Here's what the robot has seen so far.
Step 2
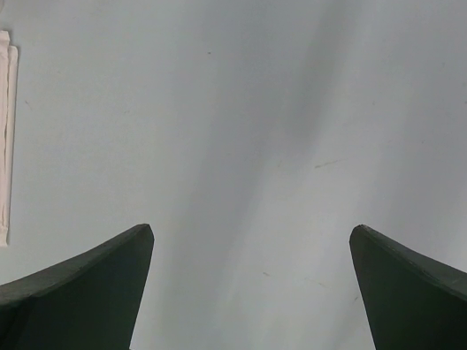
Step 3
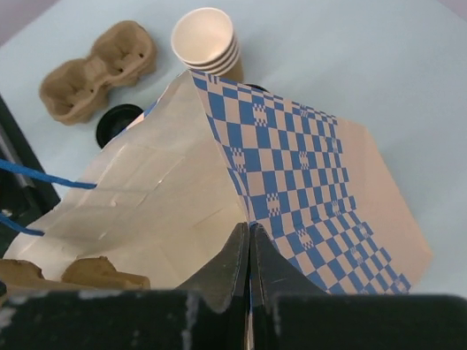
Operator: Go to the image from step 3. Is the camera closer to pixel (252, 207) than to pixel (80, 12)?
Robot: yes
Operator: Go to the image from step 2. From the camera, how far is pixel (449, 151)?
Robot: 13.1 in.
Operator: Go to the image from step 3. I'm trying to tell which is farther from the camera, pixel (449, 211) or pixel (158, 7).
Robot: Pixel (158, 7), I'd say.
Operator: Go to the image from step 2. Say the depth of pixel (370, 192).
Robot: Approximately 13.9 in.
